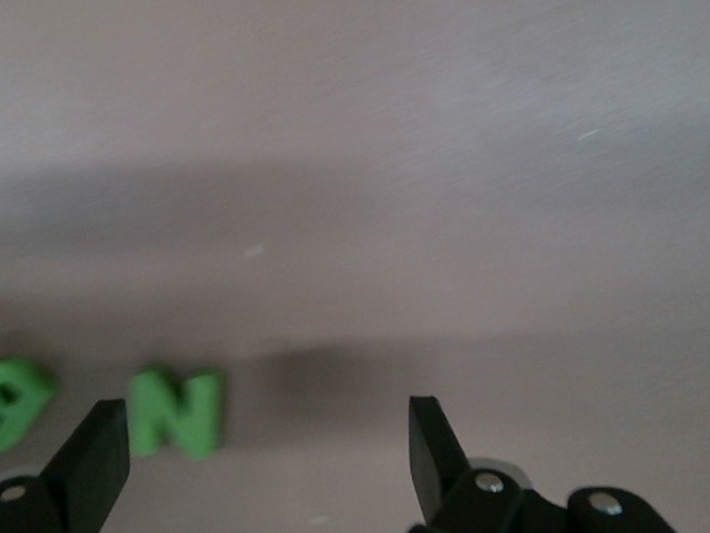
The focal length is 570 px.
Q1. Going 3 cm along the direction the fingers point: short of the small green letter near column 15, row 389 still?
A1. Yes.

